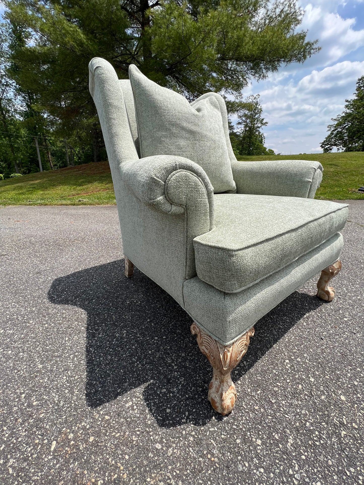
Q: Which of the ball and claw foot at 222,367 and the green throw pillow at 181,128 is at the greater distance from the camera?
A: The green throw pillow
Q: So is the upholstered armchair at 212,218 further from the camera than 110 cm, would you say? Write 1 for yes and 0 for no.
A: 0
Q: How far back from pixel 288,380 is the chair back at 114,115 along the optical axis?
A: 20.7 cm
